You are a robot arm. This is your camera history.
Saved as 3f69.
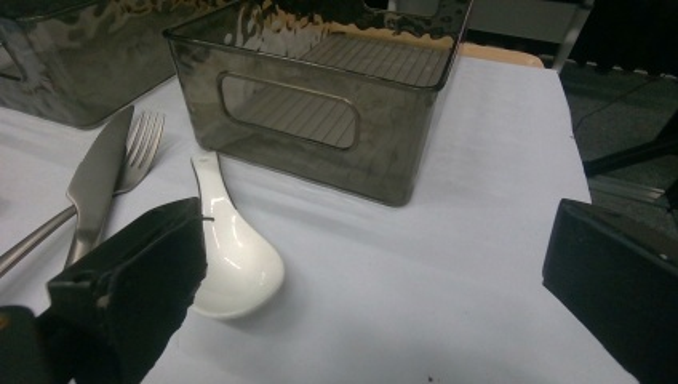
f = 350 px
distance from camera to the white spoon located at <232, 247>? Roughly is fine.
roughly 17 centimetres
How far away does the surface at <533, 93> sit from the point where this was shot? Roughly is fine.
roughly 32 centimetres
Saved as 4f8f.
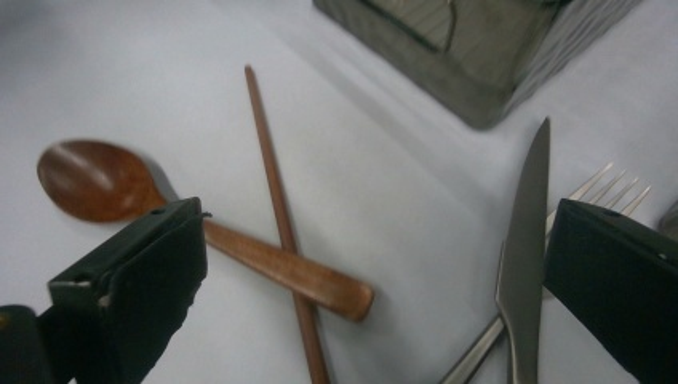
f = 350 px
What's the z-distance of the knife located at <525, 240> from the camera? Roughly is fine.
roughly 15 centimetres
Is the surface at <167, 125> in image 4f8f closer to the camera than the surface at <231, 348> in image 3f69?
no
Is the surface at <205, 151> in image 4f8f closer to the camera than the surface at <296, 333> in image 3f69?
no
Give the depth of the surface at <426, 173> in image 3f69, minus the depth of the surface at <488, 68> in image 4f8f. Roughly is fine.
8 centimetres
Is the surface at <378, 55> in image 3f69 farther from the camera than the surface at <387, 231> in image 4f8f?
yes
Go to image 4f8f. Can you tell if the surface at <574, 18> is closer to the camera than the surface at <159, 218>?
no
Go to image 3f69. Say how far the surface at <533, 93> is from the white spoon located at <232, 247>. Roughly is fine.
roughly 30 centimetres
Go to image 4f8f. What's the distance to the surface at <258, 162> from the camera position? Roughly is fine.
roughly 19 centimetres
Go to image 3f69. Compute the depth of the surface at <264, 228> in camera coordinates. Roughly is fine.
roughly 19 centimetres
